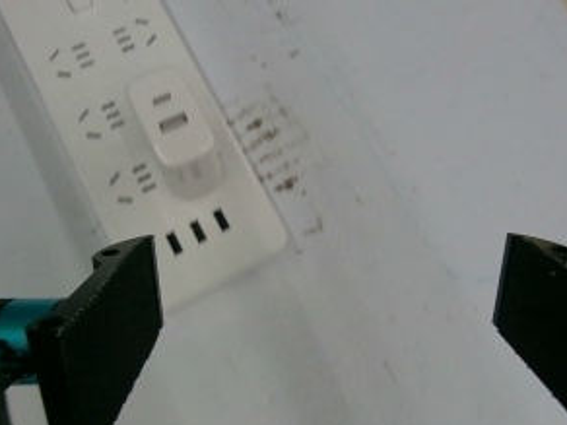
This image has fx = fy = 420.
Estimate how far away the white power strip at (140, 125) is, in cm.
23.4
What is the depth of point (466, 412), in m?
0.25
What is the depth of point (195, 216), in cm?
22.9
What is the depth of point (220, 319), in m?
0.25
